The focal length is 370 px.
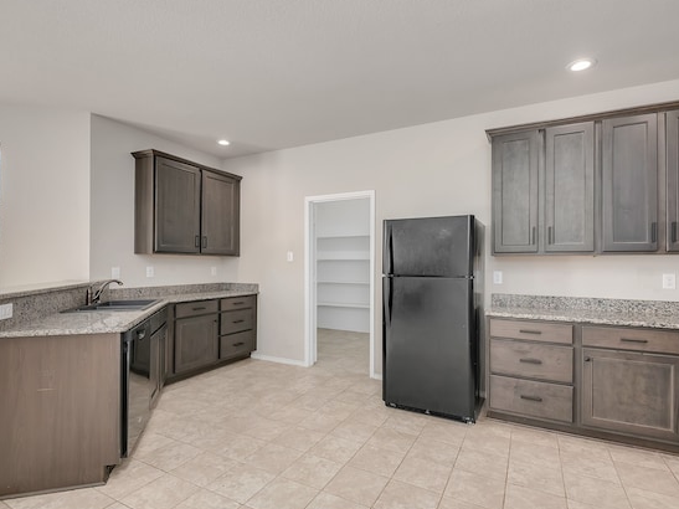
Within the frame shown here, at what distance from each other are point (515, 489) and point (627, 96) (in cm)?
303

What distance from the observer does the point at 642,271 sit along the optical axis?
9.53 ft

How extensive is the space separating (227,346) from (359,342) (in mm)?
2250

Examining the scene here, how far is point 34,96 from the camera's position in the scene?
121 inches

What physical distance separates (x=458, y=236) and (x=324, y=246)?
164 inches

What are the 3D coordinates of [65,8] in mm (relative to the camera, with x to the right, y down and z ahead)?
(-1500, -1345, 1998)

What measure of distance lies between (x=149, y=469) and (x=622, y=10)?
150 inches

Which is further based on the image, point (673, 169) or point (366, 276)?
point (366, 276)

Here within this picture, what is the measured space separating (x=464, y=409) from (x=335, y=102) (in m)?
2.76

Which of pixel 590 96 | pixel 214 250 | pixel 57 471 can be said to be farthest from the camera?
pixel 214 250

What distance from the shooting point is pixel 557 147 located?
9.56ft

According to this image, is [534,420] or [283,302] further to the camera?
[283,302]

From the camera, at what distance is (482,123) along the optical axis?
11.4 feet

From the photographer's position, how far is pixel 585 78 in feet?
9.21

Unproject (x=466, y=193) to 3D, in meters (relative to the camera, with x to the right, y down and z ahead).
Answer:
(1.21, -0.59, 3.54)

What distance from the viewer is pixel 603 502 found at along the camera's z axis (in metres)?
1.97

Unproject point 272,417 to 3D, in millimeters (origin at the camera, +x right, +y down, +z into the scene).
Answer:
(-550, 1337, 3004)

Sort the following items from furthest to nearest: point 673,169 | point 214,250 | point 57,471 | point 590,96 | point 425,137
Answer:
point 214,250
point 425,137
point 590,96
point 673,169
point 57,471

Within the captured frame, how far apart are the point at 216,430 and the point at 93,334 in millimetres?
1209

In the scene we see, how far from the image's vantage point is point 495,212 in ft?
10.2

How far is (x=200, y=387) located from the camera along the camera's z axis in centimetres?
368

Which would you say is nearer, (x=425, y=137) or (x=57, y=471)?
(x=57, y=471)

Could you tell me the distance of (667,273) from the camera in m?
2.84
